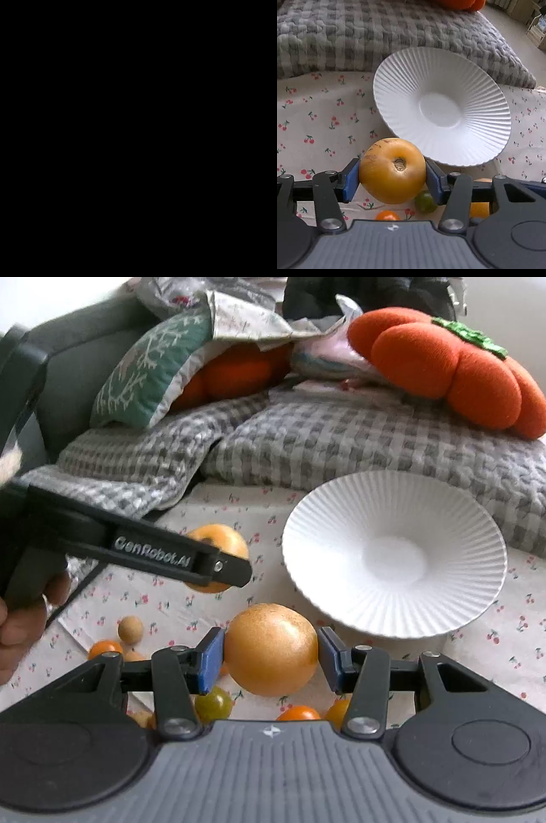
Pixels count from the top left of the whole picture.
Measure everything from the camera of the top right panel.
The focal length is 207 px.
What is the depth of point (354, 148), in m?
0.256
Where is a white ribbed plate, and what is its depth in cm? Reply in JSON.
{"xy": [404, 82], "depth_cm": 30.4}
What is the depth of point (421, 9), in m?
0.382
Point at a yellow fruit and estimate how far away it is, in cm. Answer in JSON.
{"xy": [392, 171], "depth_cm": 12.8}
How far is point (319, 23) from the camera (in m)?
0.292
